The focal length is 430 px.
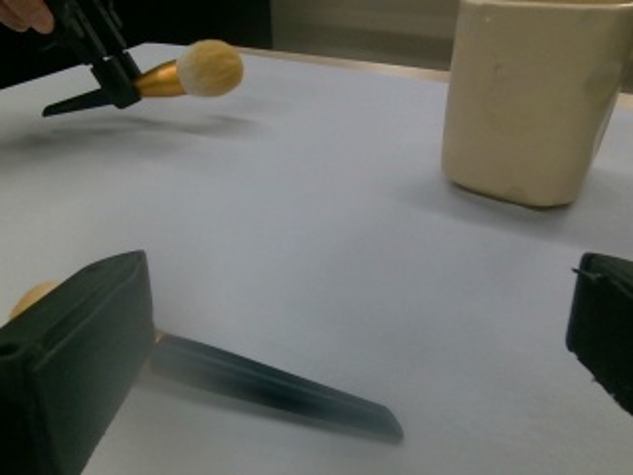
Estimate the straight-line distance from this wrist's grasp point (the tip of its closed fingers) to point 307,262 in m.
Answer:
0.118

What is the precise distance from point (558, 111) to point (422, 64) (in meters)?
1.437

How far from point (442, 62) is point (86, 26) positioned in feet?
4.462

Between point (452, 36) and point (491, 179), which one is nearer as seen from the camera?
point (491, 179)

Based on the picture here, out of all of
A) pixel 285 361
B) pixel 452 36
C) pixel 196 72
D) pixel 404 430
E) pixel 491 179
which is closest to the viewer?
pixel 404 430

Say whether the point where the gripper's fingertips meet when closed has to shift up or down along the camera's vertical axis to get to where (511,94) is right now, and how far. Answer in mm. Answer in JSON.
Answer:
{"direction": "up", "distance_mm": 80}

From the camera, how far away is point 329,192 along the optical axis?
28.1cm

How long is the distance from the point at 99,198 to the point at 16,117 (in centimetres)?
22.9

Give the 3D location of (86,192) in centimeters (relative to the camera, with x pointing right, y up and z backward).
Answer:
(-16.3, 3.1, -30.5)

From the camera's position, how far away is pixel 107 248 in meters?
0.251

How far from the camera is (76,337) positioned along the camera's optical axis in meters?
0.062

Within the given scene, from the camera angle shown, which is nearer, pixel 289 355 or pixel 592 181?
pixel 289 355

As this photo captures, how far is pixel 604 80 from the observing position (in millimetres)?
196

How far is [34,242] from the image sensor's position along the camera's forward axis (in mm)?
261

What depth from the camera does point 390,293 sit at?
0.675ft

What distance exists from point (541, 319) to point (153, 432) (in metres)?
0.166

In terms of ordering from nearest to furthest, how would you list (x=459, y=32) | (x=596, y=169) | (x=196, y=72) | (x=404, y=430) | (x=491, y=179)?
(x=404, y=430) → (x=459, y=32) → (x=491, y=179) → (x=596, y=169) → (x=196, y=72)

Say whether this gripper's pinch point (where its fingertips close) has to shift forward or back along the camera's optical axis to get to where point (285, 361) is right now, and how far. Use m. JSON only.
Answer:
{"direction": "forward", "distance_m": 0.068}

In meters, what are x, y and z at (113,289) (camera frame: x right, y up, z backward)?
(-0.034, -0.009, -0.072)

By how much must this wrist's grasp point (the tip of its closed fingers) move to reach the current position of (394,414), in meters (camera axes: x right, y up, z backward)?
(0.019, -0.059, -0.046)

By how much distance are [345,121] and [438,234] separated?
0.170 meters

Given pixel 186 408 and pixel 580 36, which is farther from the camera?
pixel 580 36

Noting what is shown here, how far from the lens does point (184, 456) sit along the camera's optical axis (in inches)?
5.98

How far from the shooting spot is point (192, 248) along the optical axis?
0.246m

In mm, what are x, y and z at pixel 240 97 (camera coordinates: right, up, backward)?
(-77, 142, -437)

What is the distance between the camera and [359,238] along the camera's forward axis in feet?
0.792

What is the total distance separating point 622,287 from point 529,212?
18.9 centimetres
